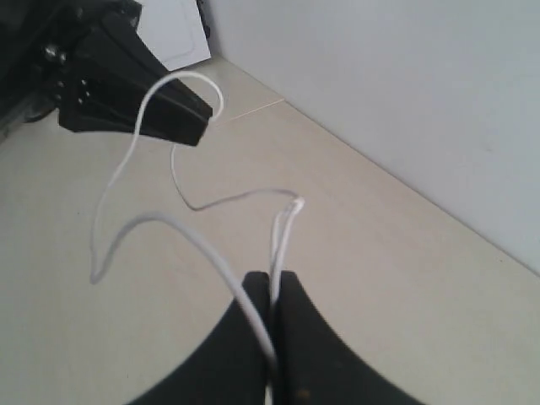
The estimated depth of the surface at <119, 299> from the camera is 56.5 cm.
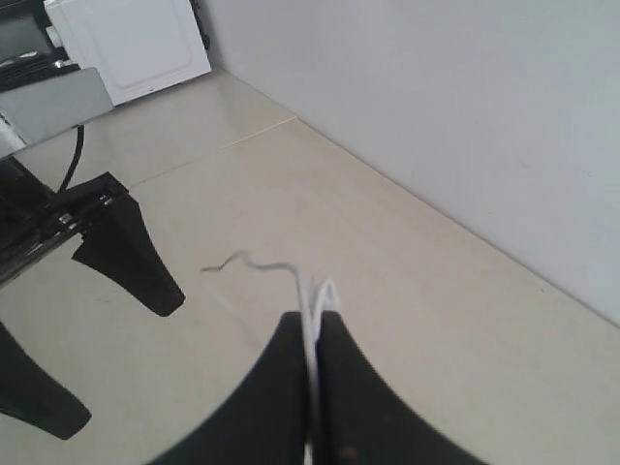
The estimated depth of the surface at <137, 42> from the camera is 113.5 cm.
